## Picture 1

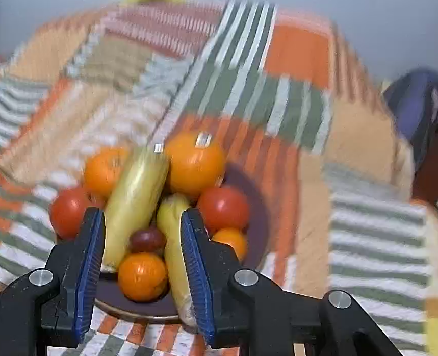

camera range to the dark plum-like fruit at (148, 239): 23.0 centimeters
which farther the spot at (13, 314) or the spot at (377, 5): the spot at (377, 5)
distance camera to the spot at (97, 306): 22.2 centimeters
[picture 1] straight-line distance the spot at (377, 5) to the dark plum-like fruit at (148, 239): 137.4 centimeters
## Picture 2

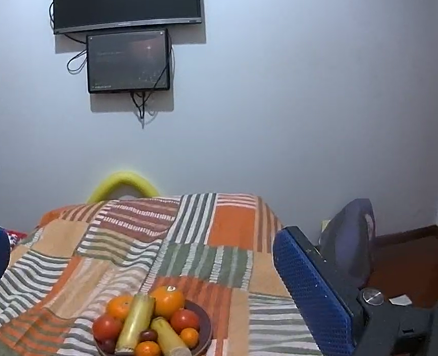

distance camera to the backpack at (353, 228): 149.6 centimeters
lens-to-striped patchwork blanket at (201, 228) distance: 81.1 centimeters
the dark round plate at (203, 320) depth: 50.5 centimeters
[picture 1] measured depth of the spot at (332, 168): 40.1 centimeters
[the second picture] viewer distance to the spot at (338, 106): 157.2 centimeters
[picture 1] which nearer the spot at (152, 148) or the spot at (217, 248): the spot at (217, 248)
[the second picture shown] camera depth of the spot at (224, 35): 141.0 centimeters
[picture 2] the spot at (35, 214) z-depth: 154.8 centimeters
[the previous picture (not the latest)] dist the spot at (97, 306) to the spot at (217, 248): 17.4 centimeters
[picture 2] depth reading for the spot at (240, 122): 153.5 centimeters
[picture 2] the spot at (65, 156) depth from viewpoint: 148.0 centimeters
